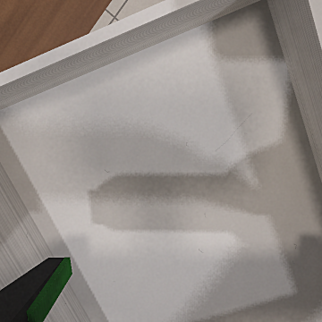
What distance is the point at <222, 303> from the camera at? 16.9 centimetres
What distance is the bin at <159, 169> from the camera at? 15.3 centimetres
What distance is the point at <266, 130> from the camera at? 14.0 centimetres
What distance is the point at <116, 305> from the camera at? 17.8 centimetres
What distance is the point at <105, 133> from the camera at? 15.2 centimetres
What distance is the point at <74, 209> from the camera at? 16.5 centimetres
